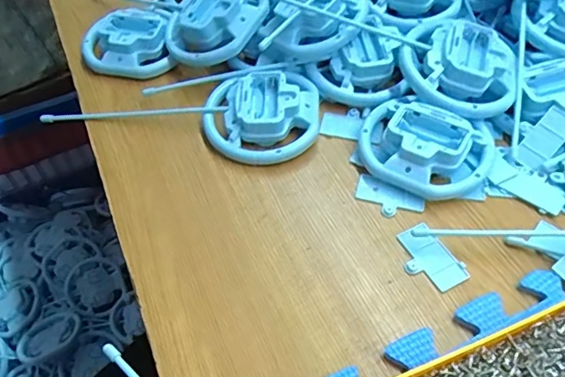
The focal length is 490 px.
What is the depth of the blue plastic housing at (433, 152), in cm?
39.7
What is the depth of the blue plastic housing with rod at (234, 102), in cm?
43.9
